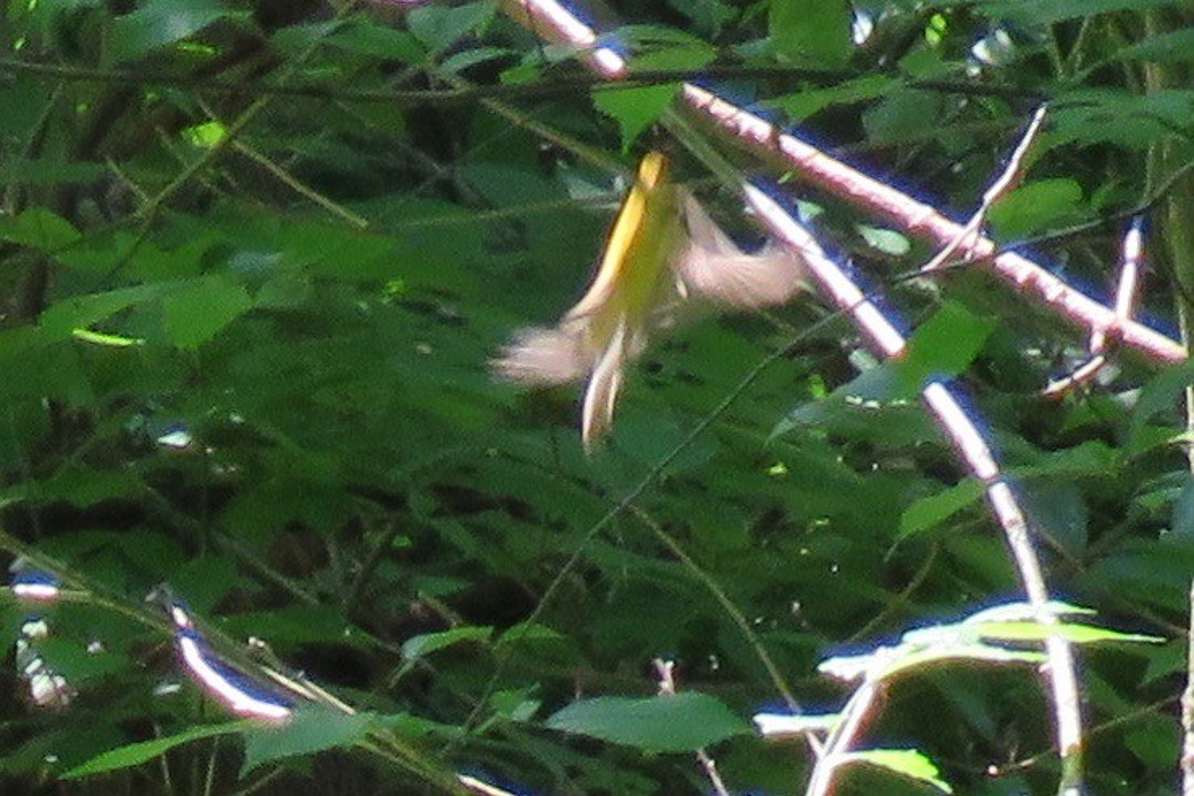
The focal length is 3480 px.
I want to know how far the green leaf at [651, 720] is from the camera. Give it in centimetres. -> 140 centimetres
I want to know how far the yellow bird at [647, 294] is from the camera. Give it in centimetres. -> 142 centimetres
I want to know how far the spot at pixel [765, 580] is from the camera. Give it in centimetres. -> 186 centimetres
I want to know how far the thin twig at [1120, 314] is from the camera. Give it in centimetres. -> 158 centimetres
